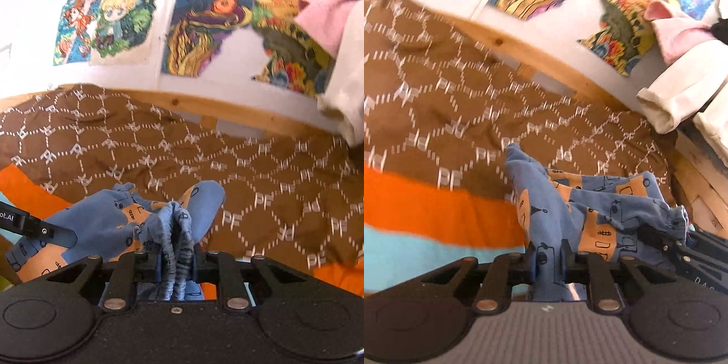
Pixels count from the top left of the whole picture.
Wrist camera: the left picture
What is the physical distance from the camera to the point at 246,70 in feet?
1.840

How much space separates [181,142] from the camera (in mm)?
536

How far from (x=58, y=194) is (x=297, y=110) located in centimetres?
67.4

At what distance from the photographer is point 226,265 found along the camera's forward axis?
0.274ft

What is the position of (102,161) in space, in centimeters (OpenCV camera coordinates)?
(-16.4, -4.5, 41.6)

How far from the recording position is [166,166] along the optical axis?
44.7 centimetres

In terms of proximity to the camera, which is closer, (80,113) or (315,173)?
(315,173)

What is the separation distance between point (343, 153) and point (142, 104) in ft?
1.752

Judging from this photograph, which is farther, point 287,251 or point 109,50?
point 109,50

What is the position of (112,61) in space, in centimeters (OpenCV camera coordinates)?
(-25.5, -45.1, 65.8)

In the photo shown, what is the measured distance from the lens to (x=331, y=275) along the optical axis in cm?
21.7

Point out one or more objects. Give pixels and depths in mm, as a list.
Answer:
- brown bedspread [230, 156]: 511 mm
- wooden bed rail [202, 105]: 581 mm

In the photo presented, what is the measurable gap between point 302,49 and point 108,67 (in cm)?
67.4

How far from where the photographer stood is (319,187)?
13.21 inches

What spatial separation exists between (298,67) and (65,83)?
898mm

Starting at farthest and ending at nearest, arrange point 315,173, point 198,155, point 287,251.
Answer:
point 198,155 > point 315,173 > point 287,251

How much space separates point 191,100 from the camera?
1.916 ft

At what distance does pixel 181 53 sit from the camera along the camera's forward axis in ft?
1.936
